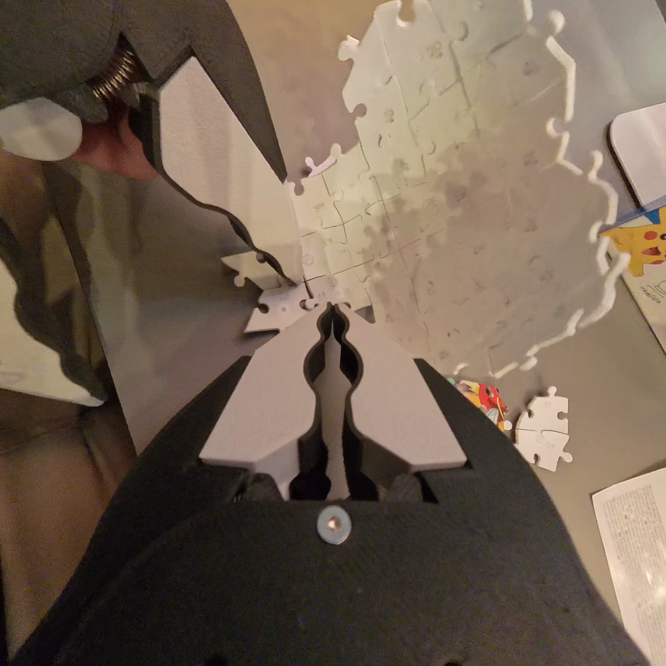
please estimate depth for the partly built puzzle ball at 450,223 It's about 122mm away.
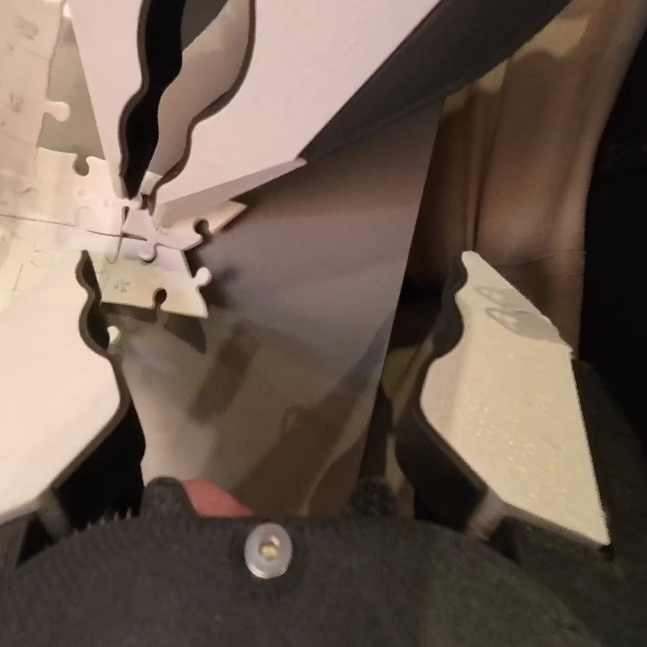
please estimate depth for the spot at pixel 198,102 It's about 124mm away.
